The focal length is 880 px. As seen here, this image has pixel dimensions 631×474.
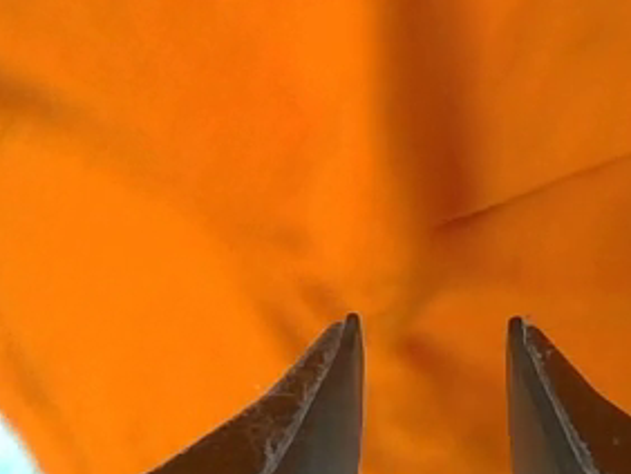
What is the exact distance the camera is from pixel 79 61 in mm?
254

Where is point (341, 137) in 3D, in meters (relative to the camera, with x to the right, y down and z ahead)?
(0.007, -0.026, 0.231)

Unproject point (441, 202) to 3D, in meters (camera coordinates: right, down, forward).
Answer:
(0.033, -0.009, 0.225)

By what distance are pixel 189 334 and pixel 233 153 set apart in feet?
0.21

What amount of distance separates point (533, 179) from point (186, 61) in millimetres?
98

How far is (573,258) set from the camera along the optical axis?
216mm

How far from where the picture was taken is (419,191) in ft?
0.74

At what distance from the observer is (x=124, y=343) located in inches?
11.49

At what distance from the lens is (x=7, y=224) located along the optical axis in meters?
0.29

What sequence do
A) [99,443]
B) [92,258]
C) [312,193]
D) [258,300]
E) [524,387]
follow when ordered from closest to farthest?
[524,387], [312,193], [258,300], [92,258], [99,443]

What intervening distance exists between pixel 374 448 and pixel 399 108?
0.10 m

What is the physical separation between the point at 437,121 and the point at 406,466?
104mm

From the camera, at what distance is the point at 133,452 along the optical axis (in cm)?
31.1

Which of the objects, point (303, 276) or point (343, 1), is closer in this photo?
point (343, 1)

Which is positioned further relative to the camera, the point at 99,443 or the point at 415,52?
the point at 99,443

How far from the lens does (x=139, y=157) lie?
10.19 inches

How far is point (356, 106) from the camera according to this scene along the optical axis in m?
0.22

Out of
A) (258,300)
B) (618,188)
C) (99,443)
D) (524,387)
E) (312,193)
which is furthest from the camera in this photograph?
(99,443)

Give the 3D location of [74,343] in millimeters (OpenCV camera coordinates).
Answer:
(-77, 35, 300)

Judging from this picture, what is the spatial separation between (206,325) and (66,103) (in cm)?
7.6

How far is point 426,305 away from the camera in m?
0.24

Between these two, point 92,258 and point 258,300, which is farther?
point 92,258

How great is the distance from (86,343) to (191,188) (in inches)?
2.94
